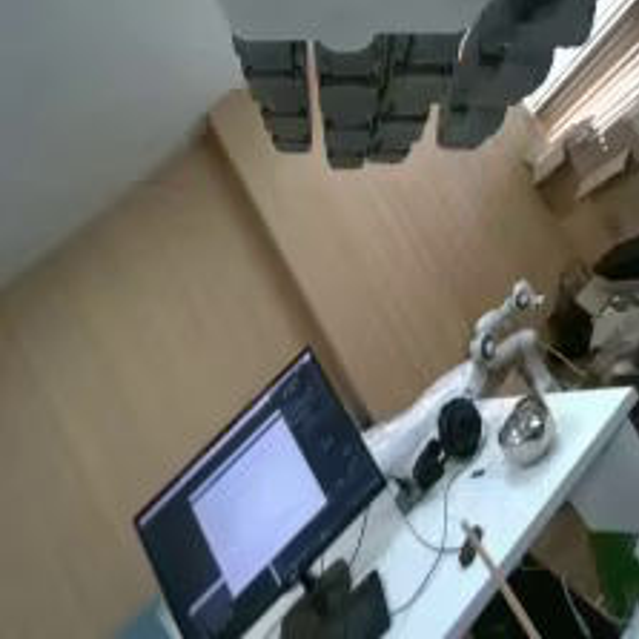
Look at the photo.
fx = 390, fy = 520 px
how far away is the surface at (18, 459) from the camera in this shot
In feet, please. Leave out the unit.
Answer:
7.6
how far away is the surface at (548, 543) from the camera in this shot
In feet, please. Leave out the unit.
Answer:
6.0
how far away is the surface at (64, 273) from the camera in this shot
In feet, please. Leave out the unit.
Answer:
8.6
how far away is the surface at (551, 184) from the camera in this shot
In feet, please. Leave out the unit.
Answer:
10.0
how far away is the surface at (408, 396) from the camera in this shot
In feet, please. Leave out the unit.
Answer:
8.6
how far away is the surface at (127, 608) from the camera in this shot
In feet, please. Leave out the unit.
Answer:
7.3
How far are the surface at (147, 457) and the surface at (408, 396) from each other? In feet, please. Leave out the unit.
Answer:
5.6
Please report the distance between the lens and the surface at (147, 457). In feet, please. Leave out the unit.
Answer:
8.0
